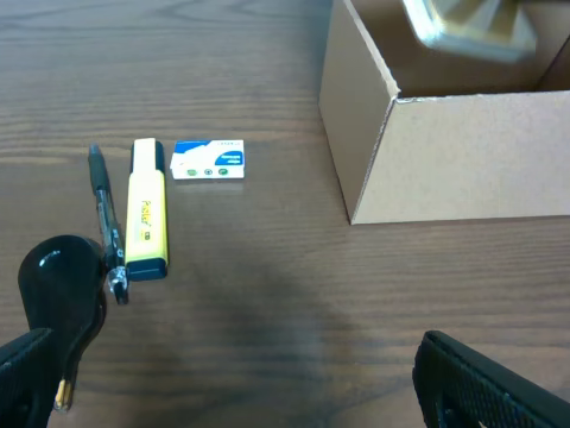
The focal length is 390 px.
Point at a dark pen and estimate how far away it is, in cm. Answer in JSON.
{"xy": [97, 171], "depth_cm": 28.3}
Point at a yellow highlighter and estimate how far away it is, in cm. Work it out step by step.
Location: (145, 214)
Edge pixels: (127, 209), (165, 209)
Span in pixels = 165 - 127 = 38 px
True span ≈ 2.5 cm
Depth = focal length · true span / span in pixels = 390 · 2.5 / 38 = 25.7 cm
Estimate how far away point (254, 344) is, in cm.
21.1
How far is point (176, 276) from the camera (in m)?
0.239
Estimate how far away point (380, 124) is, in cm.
19.3
